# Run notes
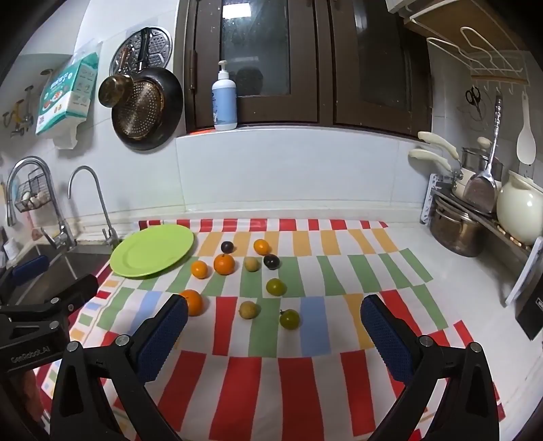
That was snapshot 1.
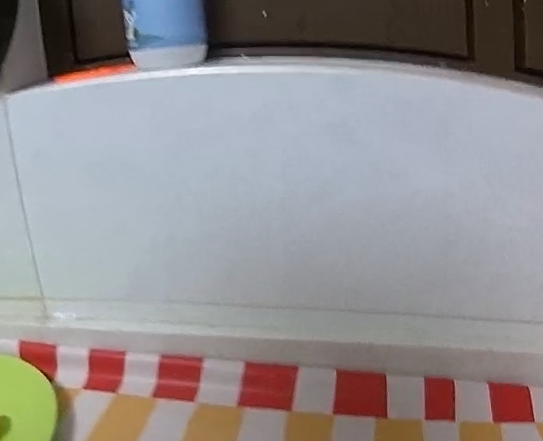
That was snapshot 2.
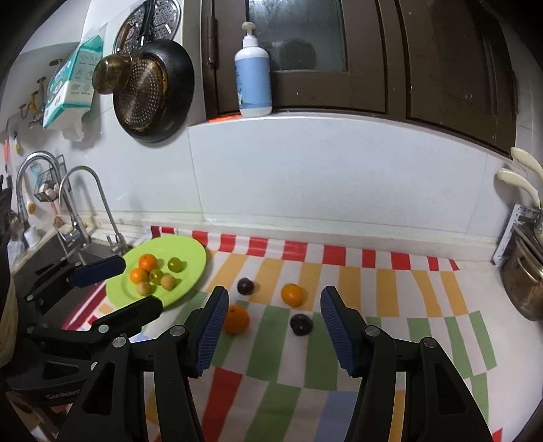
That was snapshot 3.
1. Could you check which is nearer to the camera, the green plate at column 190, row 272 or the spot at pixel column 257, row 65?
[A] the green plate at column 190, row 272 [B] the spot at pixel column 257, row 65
B
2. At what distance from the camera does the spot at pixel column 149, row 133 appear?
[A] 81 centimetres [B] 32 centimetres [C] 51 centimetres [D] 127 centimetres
B
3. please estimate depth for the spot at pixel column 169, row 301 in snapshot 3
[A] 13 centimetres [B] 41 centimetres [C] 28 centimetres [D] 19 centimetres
C
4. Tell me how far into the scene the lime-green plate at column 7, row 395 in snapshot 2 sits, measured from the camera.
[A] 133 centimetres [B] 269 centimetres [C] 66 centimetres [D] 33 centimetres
D
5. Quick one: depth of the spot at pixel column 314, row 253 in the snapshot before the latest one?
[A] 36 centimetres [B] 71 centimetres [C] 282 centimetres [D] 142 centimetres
A
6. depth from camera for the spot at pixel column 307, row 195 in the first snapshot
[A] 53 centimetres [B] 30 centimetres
A
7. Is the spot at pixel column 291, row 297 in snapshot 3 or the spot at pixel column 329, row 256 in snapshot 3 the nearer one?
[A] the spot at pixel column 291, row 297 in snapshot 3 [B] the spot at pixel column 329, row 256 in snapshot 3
A
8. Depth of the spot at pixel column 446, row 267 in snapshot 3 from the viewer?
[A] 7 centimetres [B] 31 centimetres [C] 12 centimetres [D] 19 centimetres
B
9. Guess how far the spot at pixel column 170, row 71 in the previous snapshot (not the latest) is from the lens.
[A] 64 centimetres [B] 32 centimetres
B
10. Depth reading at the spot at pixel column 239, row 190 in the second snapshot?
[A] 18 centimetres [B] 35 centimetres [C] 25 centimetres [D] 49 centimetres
B
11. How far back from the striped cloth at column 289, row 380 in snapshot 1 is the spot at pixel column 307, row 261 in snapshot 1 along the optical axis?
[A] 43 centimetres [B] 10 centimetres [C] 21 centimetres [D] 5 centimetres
C
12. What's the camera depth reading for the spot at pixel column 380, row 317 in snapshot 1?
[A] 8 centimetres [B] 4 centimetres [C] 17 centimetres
A
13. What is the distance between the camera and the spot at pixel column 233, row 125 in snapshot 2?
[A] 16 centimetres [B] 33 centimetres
B
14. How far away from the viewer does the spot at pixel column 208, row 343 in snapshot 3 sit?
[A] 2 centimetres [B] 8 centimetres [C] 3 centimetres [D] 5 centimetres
B
